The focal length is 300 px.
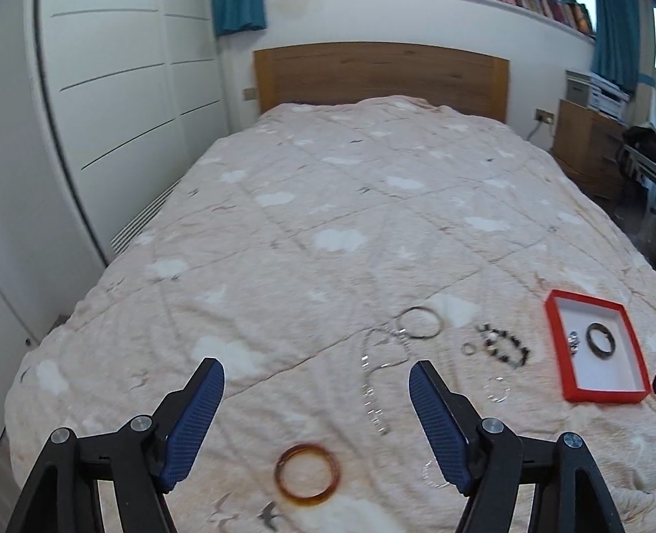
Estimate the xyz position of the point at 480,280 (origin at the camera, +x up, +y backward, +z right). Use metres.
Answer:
(-0.023, -0.498, 0.276)

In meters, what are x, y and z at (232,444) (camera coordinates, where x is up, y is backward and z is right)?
(-0.211, -0.303, -0.113)

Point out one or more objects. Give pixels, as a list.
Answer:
- amber bangle [308,474]

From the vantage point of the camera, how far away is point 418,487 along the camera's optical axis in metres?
0.259

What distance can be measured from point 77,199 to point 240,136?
0.744 m

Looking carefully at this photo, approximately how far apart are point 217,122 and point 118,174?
984 millimetres

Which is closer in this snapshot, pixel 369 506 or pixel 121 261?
pixel 369 506

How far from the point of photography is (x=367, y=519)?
0.767 ft

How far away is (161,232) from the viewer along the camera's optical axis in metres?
0.700

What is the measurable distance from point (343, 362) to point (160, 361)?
0.886ft

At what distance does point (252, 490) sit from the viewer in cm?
25.9

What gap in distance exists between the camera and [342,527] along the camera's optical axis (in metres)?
0.229

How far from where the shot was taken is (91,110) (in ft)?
2.263

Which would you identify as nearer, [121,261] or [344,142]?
[121,261]

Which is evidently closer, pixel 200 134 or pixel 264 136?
pixel 264 136

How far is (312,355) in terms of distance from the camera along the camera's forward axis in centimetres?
39.6

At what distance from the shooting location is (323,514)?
0.796 ft

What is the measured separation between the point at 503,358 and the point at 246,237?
0.535 metres
